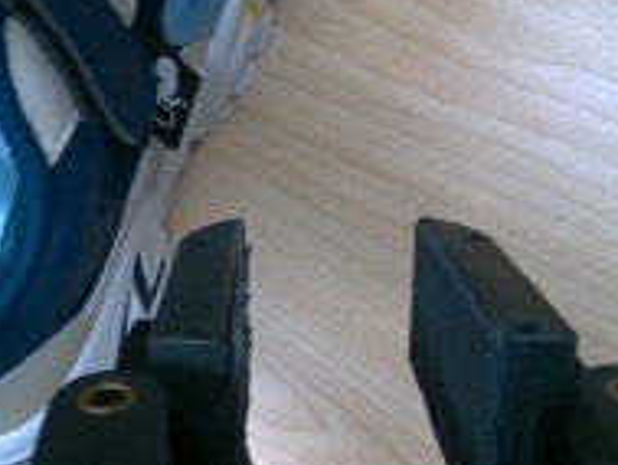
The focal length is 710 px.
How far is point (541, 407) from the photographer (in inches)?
2.92

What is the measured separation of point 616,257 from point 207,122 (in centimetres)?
12.3

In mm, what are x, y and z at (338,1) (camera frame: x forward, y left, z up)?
(218, -9, 71)

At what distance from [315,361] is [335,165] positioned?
0.058m

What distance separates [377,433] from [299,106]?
0.099 meters

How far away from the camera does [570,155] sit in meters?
0.207

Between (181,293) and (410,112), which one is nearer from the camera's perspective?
(181,293)

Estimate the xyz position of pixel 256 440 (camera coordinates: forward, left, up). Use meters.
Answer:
(0.207, 0.016, -0.061)

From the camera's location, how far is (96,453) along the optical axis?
0.062 m

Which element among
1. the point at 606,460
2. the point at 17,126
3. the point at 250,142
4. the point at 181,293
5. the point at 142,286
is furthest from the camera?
the point at 250,142

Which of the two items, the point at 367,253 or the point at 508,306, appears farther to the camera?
the point at 367,253

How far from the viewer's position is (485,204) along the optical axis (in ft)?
0.683

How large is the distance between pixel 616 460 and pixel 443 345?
3.0 centimetres

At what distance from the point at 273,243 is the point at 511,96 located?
8.2 centimetres

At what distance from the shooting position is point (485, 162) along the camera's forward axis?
8.24 inches

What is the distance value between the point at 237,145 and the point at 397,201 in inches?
2.01

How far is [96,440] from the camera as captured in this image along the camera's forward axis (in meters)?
0.064

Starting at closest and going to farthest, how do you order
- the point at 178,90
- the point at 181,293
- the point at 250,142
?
1. the point at 181,293
2. the point at 178,90
3. the point at 250,142

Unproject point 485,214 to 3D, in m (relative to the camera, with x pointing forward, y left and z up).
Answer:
(0.208, -0.051, 0.005)

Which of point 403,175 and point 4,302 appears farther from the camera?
point 403,175

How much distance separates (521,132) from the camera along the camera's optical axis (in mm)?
209

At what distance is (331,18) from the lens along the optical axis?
21.7cm

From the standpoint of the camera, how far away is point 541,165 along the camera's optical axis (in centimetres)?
20.8
